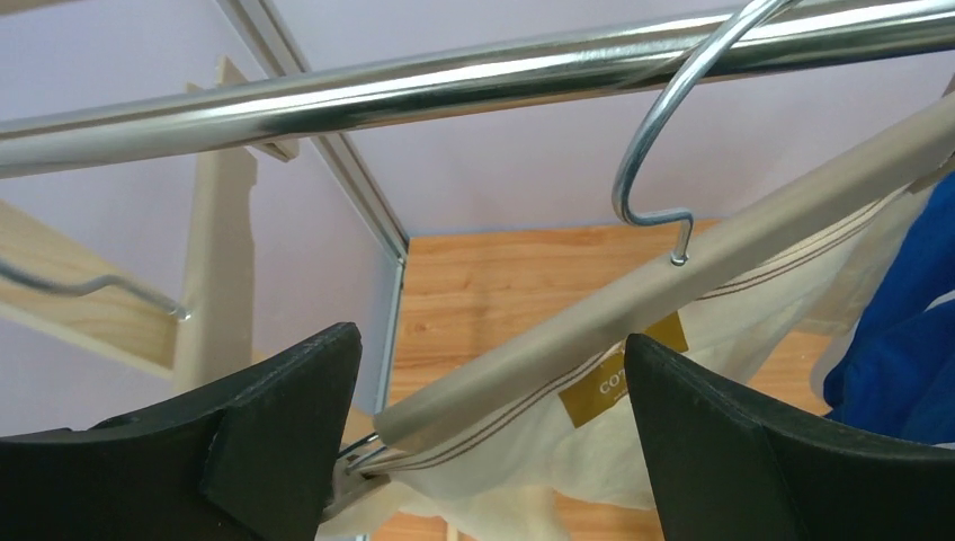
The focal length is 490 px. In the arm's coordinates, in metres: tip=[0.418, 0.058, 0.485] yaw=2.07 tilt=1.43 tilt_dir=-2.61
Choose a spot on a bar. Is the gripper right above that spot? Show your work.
Bar: at (844, 33)
Spot straight below the gripper: (568, 510)
Gap right in the image ≈ 0.068 m
Gap up in the image ≈ -0.002 m
Image right, in the arm's axes = (cos(yaw), sin(yaw)) = (cos(2.07), sin(2.07)) = (-0.479, 0.878)
Image up, in the arm's axes = (-sin(yaw), cos(yaw)) = (-0.878, -0.479)
Move = gap right × image right + gap up × image up = 0.068 × (-0.479, 0.878) + (-0.002) × (-0.878, -0.479) = (-0.031, 0.061) m
New position = tip + move = (0.418, 0.058) + (-0.031, 0.061) = (0.387, 0.119) m
Distance to move = √((-0.031)² + 0.061²) = 0.068 m
Lined up (within 0.02 m)? 0.068 ≥ 0.02, so no
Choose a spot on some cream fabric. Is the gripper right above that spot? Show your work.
Cream fabric: at (482, 481)
Spot straight below the gripper: (568, 510)
Gap right in the image ≈ -0.012 m
Gap up in the image ≈ -0.032 m, ignoring height (the point only appears above the landing spot because of the viewpoint)
Image right, in the arm's axes = (cos(yaw), sin(yaw)) = (cos(2.07), sin(2.07)) = (-0.479, 0.878)
Image up, in the arm's axes = (-sin(yaw), cos(yaw)) = (-0.878, -0.479)
Move = gap right × image right + gap up × image up = -0.012 × (-0.479, 0.878) + (-0.032) × (-0.878, -0.479) = (0.034, 0.005) m
New position = tip + move = (0.418, 0.058) + (0.034, 0.005) = (0.452, 0.063) m
Distance to move = √(0.034² + 0.005²) = 0.034 m
Lined up (within 0.02 m)? 0.034 ≥ 0.02, so no
